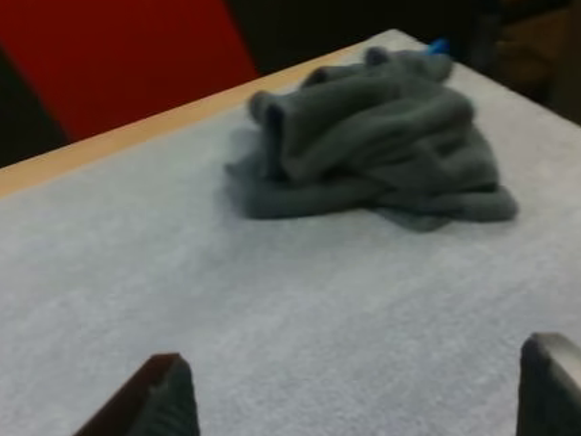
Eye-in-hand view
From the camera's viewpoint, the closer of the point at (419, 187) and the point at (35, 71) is the point at (419, 187).
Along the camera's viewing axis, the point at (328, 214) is 685 mm out.
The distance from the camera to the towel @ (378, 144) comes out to 672 mm.
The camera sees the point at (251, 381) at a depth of 546 mm.
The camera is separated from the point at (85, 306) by 601 mm.
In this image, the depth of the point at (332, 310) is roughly 597 mm.
